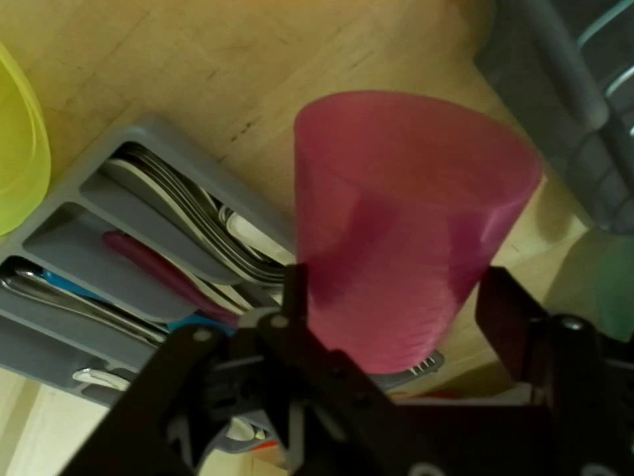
### Is the pink cup at (413,217) nearer the camera than the spot at (339,265), or is it the reverse?
Between the pink cup at (413,217) and the spot at (339,265), the one closer to the camera is the pink cup at (413,217).

### Which would the camera see as farther away: the spot at (506,176) or the spot at (113,95)?
Comparing the spot at (506,176) with the spot at (113,95), the object at greater depth is the spot at (113,95).

### Is the spot at (227,188) out past 18 centimeters from the camera? True or false?
True

### Which of the two, the spot at (14,303) or the spot at (172,84), is further from the camera?
As for the spot at (14,303) and the spot at (172,84), the farther away is the spot at (14,303).

### How much is the distance from the pink cup at (413,217) to the spot at (227,188)?
As the crow flies, the pink cup at (413,217) to the spot at (227,188) is 17.0 centimeters.

### Where along the depth axis is the spot at (63,246), counting from the camera?
The estimated depth of the spot at (63,246) from the camera is 30.7 centimeters.

